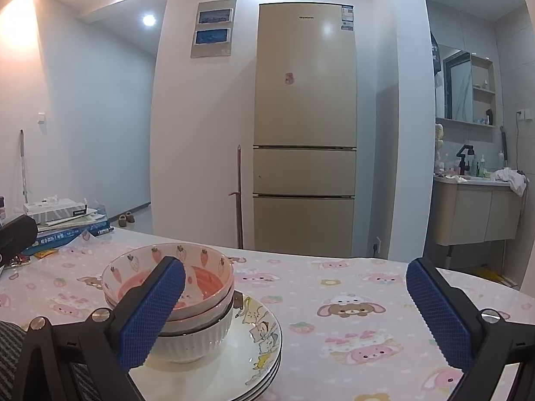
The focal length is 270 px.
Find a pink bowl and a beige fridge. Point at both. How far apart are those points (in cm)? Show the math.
Pink bowl: pixel (209, 269), depth ≈ 25.3 cm
Beige fridge: pixel (305, 132), depth ≈ 131.5 cm
Gap in the image plane ≈ 35.9 cm
Depth gap = 131.5 − 25.3 = 106.2 cm
Straight-line distance = √(gap in the image plane² + depth gap²) = √(35.9² + 106.2²) = 112.1 cm
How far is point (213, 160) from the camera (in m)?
1.83
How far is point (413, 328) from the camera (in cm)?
29.3
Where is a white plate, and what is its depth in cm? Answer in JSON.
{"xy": [230, 373], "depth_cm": 20.5}
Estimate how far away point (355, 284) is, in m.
0.43
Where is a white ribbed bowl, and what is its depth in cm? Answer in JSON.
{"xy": [189, 347], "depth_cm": 16.7}
